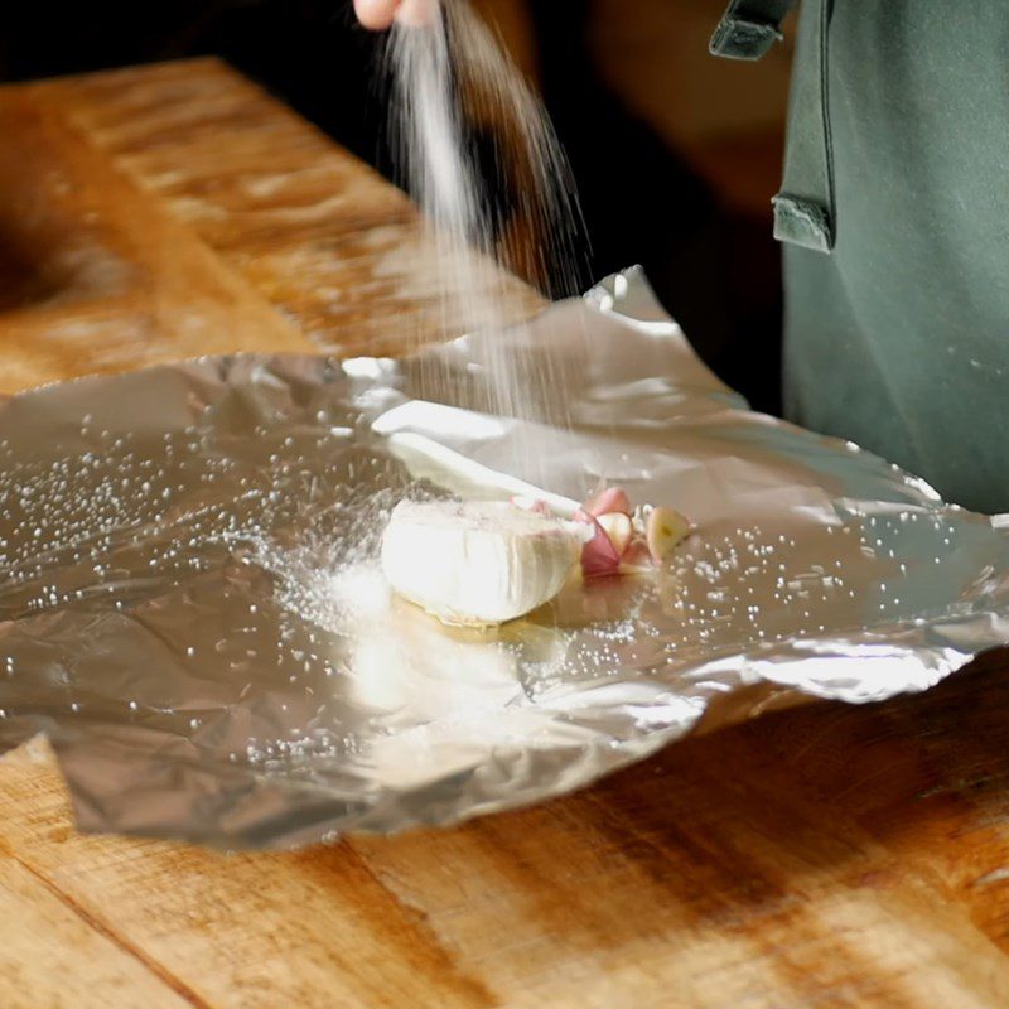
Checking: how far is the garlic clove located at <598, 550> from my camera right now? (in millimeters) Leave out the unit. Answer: 722
